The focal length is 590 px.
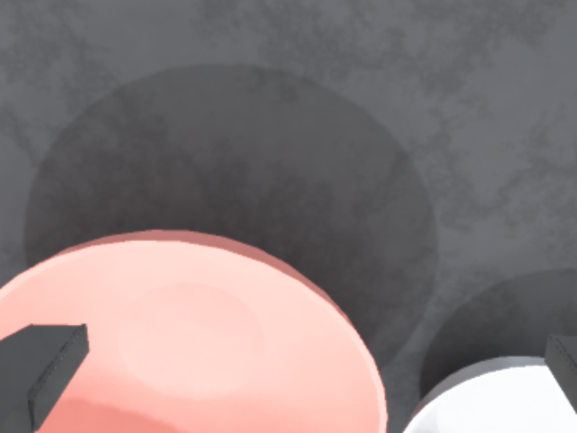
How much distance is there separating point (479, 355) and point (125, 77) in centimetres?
23.2

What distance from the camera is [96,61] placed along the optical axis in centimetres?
25.3

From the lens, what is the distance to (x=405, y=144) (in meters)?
0.27

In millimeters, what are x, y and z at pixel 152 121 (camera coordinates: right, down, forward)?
(-61, -43, 265)

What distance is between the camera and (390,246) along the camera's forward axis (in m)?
0.29

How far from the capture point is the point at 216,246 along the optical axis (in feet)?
0.75

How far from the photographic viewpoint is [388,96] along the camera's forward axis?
25.8 centimetres

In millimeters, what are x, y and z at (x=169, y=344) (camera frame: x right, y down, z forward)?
(-62, 67, 319)

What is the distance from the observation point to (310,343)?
0.31 m

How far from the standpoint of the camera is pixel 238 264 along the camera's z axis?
0.940 feet

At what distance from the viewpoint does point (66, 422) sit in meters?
0.32
